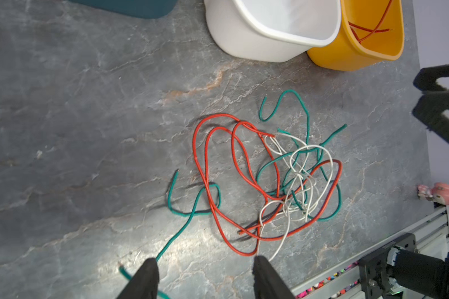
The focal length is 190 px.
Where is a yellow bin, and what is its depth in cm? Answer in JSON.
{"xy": [346, 54], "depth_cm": 26.0}
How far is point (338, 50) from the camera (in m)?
0.257
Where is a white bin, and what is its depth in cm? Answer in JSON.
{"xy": [264, 28], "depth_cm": 17.4}
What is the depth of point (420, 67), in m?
0.480
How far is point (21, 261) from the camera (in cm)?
14.8
